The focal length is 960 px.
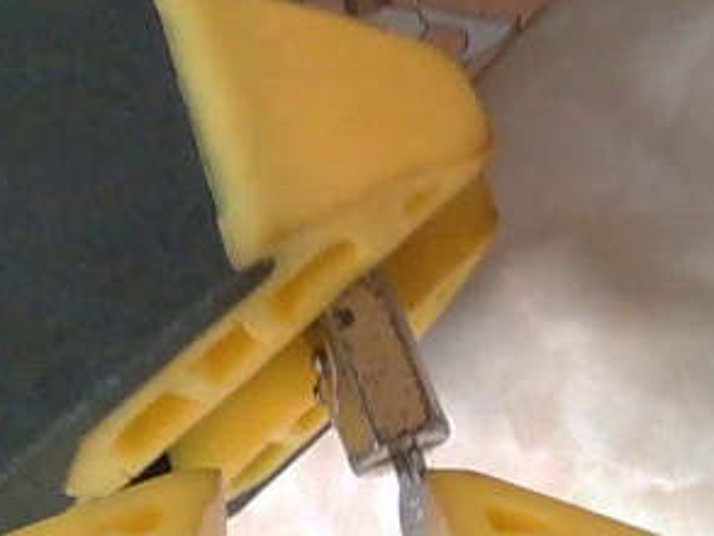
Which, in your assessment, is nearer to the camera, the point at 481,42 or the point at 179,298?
the point at 179,298

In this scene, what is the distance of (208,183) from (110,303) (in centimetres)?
1.5

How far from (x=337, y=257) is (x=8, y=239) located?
0.034 meters

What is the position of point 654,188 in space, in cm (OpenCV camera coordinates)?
(4.4, -1.2, 14.2)

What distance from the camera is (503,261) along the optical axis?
0.563ft

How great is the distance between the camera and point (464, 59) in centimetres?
17.8

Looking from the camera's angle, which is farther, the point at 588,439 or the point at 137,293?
the point at 588,439

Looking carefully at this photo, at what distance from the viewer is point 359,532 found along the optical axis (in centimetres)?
20.5

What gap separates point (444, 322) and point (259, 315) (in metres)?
0.087

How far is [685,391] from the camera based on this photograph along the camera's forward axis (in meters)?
0.135

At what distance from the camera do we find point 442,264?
0.447 ft

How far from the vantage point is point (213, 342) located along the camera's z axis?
0.327 feet

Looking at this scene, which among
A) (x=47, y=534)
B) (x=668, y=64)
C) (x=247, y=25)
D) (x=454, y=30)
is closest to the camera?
(x=47, y=534)

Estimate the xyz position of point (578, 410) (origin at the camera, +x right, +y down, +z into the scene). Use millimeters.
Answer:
(34, 22, 152)

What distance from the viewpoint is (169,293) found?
0.092 metres

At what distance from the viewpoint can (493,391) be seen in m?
0.171

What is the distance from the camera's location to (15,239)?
94mm

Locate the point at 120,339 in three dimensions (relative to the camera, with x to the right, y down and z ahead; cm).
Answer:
(-2.2, 0.7, 9.1)

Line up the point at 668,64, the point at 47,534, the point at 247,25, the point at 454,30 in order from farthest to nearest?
the point at 454,30 > the point at 668,64 > the point at 247,25 > the point at 47,534

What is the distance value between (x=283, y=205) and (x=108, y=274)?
0.018 m

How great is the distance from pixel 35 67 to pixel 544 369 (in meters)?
0.097

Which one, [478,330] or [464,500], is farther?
[478,330]
